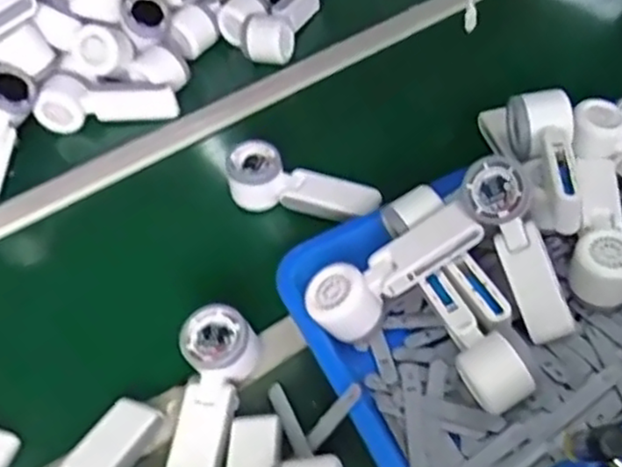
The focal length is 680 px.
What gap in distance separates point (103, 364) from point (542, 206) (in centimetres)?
69.4

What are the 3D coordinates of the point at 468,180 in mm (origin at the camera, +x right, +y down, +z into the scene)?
(140, -46, 590)

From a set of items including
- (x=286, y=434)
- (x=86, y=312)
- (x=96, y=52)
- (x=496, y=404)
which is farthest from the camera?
(x=86, y=312)

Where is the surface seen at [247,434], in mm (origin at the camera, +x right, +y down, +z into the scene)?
(-52, 171, 578)

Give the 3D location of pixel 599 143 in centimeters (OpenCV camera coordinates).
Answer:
(29.2, -9.1, 66.2)

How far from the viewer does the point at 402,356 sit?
0.609 metres

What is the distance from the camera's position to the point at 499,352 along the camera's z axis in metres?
0.528

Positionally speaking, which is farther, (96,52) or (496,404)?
(96,52)

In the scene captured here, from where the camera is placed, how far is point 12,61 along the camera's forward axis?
0.940m

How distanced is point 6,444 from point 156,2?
0.597 metres

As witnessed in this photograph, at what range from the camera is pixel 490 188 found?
580 mm

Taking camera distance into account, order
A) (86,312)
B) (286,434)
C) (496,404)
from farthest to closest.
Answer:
1. (86,312)
2. (286,434)
3. (496,404)

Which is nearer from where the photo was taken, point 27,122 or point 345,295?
point 345,295

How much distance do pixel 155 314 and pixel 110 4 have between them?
0.423 metres

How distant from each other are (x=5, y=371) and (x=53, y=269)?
0.493ft

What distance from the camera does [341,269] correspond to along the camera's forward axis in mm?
616

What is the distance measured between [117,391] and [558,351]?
2.239 ft

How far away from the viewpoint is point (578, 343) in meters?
0.573

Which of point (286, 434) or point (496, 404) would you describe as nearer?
point (496, 404)

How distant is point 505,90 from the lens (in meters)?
1.175

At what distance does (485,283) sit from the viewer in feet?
1.923

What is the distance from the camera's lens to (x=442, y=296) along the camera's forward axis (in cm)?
58.9

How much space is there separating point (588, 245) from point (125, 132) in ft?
2.076
